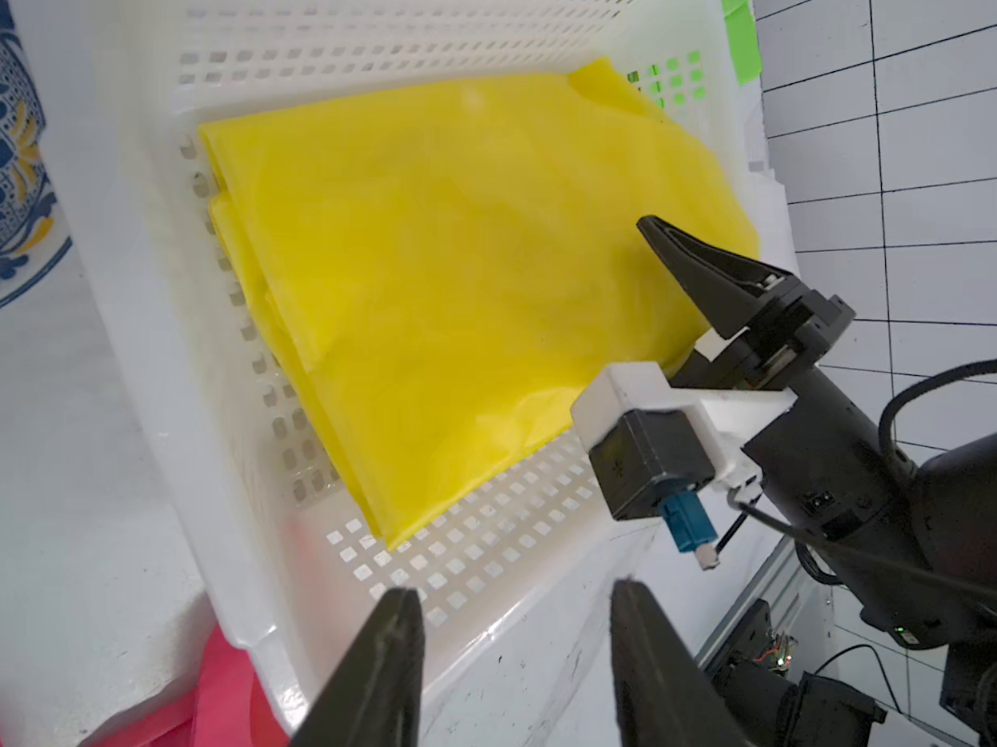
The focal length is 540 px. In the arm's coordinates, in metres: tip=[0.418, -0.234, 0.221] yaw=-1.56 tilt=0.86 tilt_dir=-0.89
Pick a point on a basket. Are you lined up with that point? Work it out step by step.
Basket: at (414, 8)
Spot straight below the gripper: (198, 428)
Offset right in the image ≈ 0.072 m
Offset up in the image ≈ 0.177 m
Image right, in the arm's axes = (cos(yaw), sin(yaw)) = (cos(-1.56), sin(-1.56)) = (0.011, -1.000)
Image up, in the arm's axes = (-sin(yaw), cos(yaw)) = (1.000, 0.011)
Move = offset right · image right + offset up · image up = 0.072 · (0.011, -1.000) + 0.177 · (1.000, 0.011) = (0.178, -0.070) m
New position = tip + move = (0.418, -0.234) + (0.178, -0.070) = (0.596, -0.304) m
Length of the move = √(0.178² + (-0.070)²) = 0.191 m
Lined up (within 0.02 m)? 0.191 ≥ 0.02, so no
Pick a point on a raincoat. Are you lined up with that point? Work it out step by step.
Raincoat: at (458, 284)
Spot straight below the gripper: (198, 428)
Offset right in the image ≈ 0.096 m
Offset up in the image ≈ 0.060 m
Image right, in the arm's axes = (cos(yaw), sin(yaw)) = (cos(-1.56), sin(-1.56)) = (0.011, -1.000)
Image up, in the arm's axes = (-sin(yaw), cos(yaw)) = (1.000, 0.011)
Move = offset right · image right + offset up · image up = 0.096 · (0.011, -1.000) + 0.060 · (1.000, 0.011) = (0.061, -0.095) m
New position = tip + move = (0.418, -0.234) + (0.061, -0.095) = (0.479, -0.329) m
Length of the move = √(0.061² + (-0.095)²) = 0.113 m
Lined up (within 0.02 m)? 0.113 ≥ 0.02, so no
